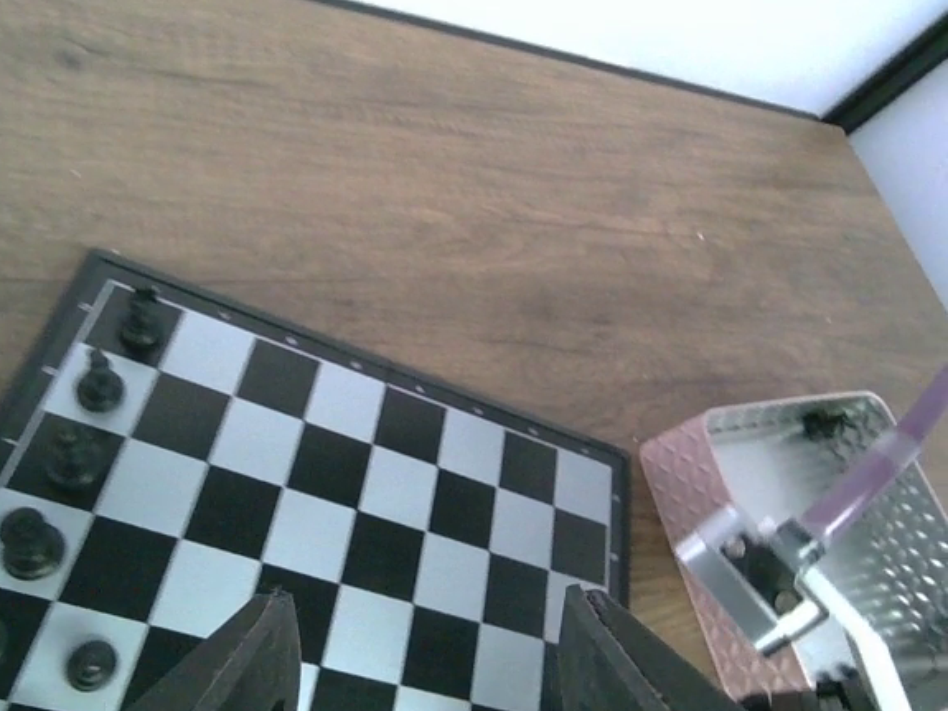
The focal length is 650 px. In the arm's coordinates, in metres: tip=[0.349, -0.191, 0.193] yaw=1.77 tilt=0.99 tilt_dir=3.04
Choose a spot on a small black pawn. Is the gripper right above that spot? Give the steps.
Small black pawn: pixel (93, 662)
Where the gripper would land: (237, 696)
Error right in the image ≈ -0.051 m
Error up in the image ≈ 0.008 m
Image right, in the arm's axes = (cos(yaw), sin(yaw)) = (cos(1.77), sin(1.77)) = (-0.198, 0.980)
Image up, in the arm's axes = (-sin(yaw), cos(yaw)) = (-0.980, -0.198)
Move = error right · image right + error up · image up = -0.051 · (-0.198, 0.980) + 0.008 · (-0.980, -0.198) = (0.002, -0.052) m
Goal = tip + move = (0.349, -0.191) + (0.002, -0.052) = (0.351, -0.243) m
Length of the move = √(0.002² + (-0.052)²) = 0.052 m
Lined up (within 0.02 m)? 0.052 ≥ 0.02, so no
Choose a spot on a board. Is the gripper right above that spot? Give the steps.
Board: pixel (426, 520)
Where the gripper would land: (237, 696)
Error right in the image ≈ 0.071 m
Error up in the image ≈ 0.071 m
Image right, in the arm's axes = (cos(yaw), sin(yaw)) = (cos(1.77), sin(1.77)) = (-0.198, 0.980)
Image up, in the arm's axes = (-sin(yaw), cos(yaw)) = (-0.980, -0.198)
Move = error right · image right + error up · image up = 0.071 · (-0.198, 0.980) + 0.071 · (-0.980, -0.198) = (-0.084, 0.056) m
Goal = tip + move = (0.349, -0.191) + (-0.084, 0.056) = (0.265, -0.135) m
Length of the move = √((-0.084)² + 0.056²) = 0.101 m
Lined up (within 0.02 m)? 0.101 ≥ 0.02, so no
